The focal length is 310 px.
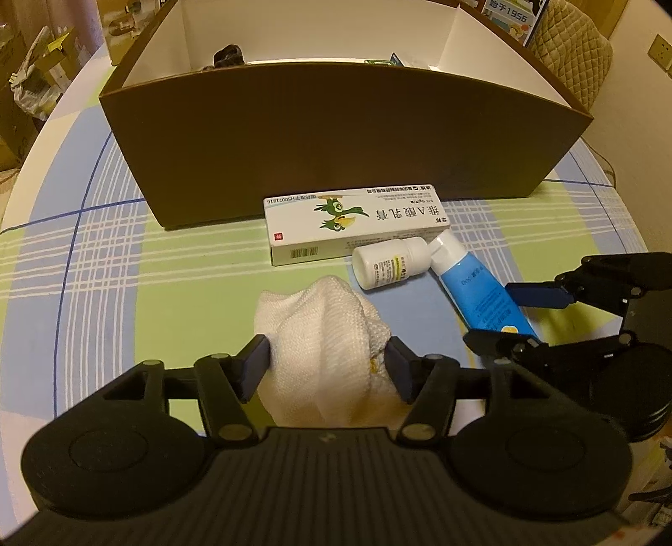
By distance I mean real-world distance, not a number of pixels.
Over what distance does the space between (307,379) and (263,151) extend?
0.404ft

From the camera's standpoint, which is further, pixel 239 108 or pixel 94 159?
pixel 94 159

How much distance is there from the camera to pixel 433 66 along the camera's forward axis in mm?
364

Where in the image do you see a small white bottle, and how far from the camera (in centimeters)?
[389, 263], 18.9 centimeters

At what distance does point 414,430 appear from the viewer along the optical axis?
6.1cm

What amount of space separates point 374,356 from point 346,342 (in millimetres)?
16

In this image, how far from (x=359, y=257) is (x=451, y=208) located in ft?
0.37

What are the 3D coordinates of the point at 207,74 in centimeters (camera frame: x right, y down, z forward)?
(-5.4, -8.6, 11.4)

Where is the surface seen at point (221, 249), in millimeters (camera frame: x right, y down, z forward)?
(-74, -12, 209)

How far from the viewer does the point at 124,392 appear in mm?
72

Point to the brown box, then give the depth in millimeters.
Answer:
(345,139), 170 millimeters

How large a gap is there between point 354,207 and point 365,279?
49mm

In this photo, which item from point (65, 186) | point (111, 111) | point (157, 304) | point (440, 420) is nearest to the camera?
point (440, 420)

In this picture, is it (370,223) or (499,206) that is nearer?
(370,223)

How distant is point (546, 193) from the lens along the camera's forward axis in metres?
0.28

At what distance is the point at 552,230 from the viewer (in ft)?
0.84

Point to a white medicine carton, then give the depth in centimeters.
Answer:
(353, 227), 19.8 centimeters

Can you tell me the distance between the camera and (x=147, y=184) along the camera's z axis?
0.539 feet

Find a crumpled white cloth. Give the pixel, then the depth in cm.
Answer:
(319, 319), 14.2 cm

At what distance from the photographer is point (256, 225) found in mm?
220

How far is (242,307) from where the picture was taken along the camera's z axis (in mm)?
192
